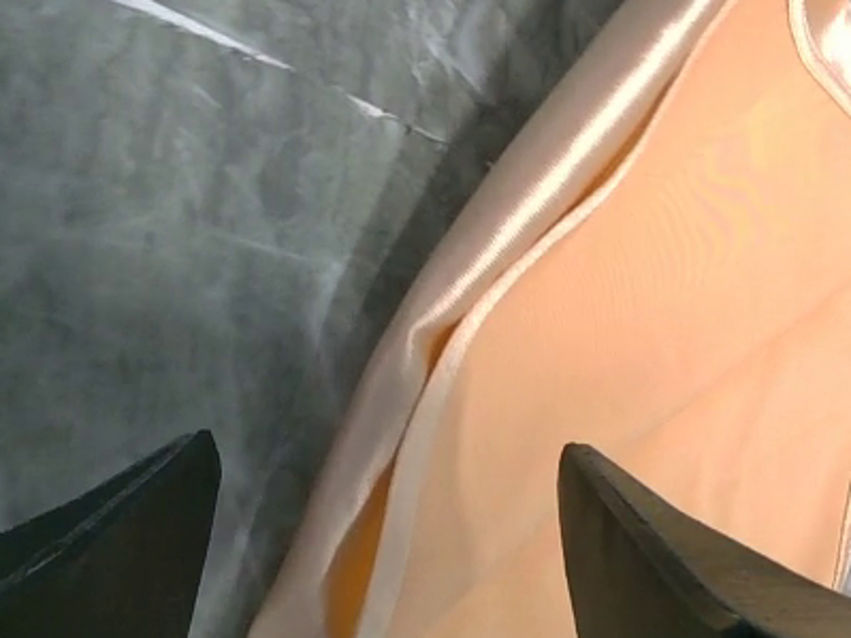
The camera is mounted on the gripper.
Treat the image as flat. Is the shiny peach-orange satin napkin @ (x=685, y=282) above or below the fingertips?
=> In the image, the shiny peach-orange satin napkin @ (x=685, y=282) is above the fingertips.
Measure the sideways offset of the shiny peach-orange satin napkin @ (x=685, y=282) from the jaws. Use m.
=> I'd say 0.083 meters right.
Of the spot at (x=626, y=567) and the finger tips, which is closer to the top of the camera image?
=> The finger tips are nearer the top of the camera image than the spot at (x=626, y=567).
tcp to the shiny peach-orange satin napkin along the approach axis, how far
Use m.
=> 0.094 meters.
